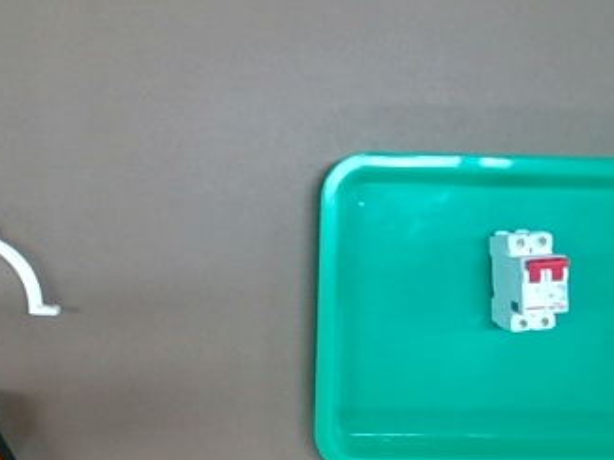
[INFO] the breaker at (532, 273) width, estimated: 6.0 cm
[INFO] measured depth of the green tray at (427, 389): 62.2 cm
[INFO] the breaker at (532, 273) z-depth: 54.7 cm
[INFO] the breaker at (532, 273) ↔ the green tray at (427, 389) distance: 13.8 cm
